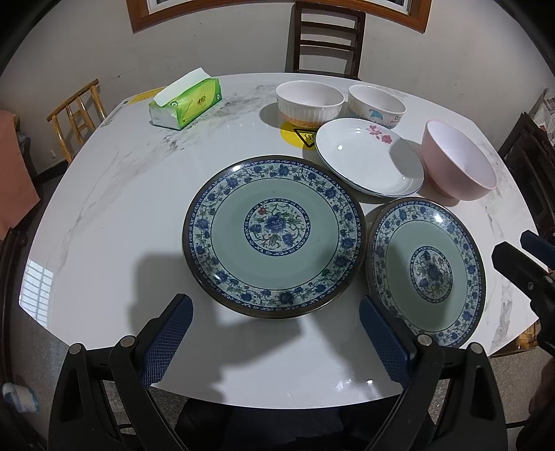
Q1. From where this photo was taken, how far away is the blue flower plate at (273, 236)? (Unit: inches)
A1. Looks like 9.1 in.

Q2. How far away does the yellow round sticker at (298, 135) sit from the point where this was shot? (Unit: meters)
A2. It's about 0.324 m away.

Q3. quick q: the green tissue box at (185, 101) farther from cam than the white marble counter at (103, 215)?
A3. Yes

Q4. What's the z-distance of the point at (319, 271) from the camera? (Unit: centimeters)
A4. It's roughly 20.9 cm from the lens.

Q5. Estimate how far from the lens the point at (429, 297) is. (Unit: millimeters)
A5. Looks like 194 mm.

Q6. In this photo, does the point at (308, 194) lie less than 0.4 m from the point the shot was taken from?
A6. Yes

